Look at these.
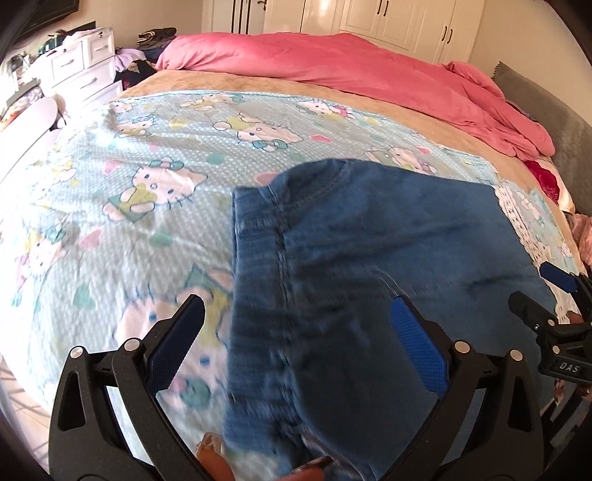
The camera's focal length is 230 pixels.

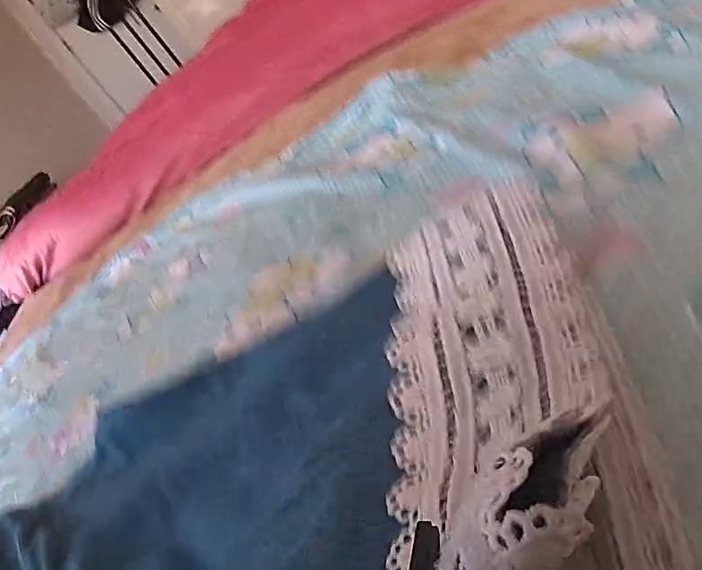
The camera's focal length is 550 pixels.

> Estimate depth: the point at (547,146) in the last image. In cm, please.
29.7 cm
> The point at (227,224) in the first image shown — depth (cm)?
20.2 cm
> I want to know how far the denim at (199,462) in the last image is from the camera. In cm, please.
26.1 cm
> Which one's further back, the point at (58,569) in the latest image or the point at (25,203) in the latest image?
The point at (25,203) in the latest image
